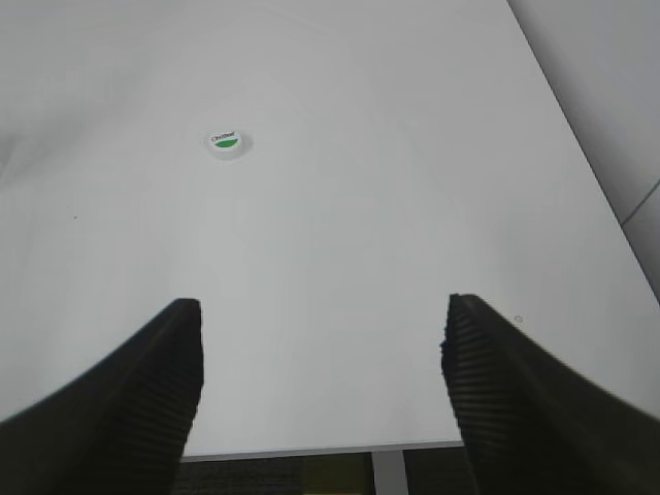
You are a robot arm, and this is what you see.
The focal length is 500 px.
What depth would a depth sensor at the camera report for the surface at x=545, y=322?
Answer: Close to 38.8 cm.
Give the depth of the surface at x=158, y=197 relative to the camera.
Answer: Roughly 42.8 cm from the viewpoint.
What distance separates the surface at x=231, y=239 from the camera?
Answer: The surface at x=231, y=239 sits about 40.9 cm away.
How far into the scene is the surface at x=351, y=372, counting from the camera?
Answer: Looks like 35.4 cm.
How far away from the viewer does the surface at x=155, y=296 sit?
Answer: Roughly 37.6 cm from the viewpoint.
